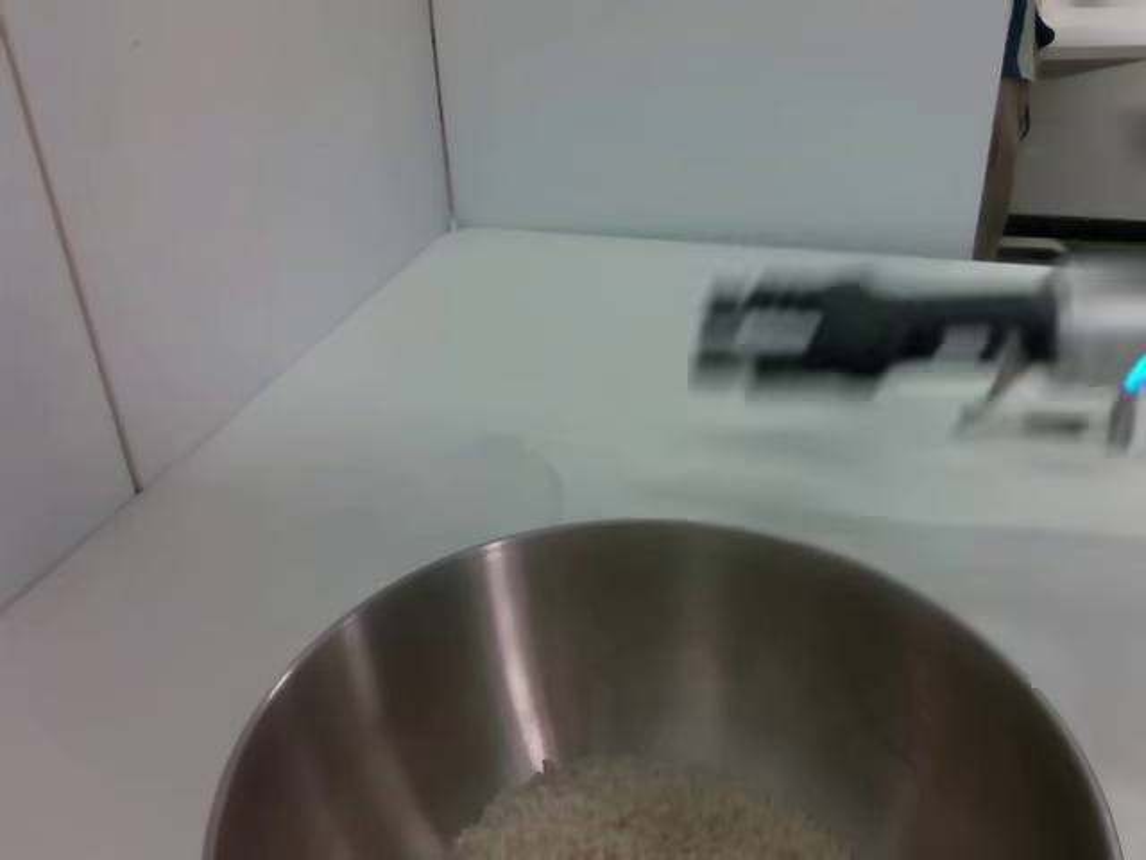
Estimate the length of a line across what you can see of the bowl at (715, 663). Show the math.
Physical size ≈ 20.9 cm
Opposite edges: (274, 689), (1034, 689)
Size in pixels = 1034 − 274 = 760 px
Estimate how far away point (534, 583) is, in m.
0.373
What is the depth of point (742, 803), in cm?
37.2
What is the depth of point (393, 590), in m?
0.346
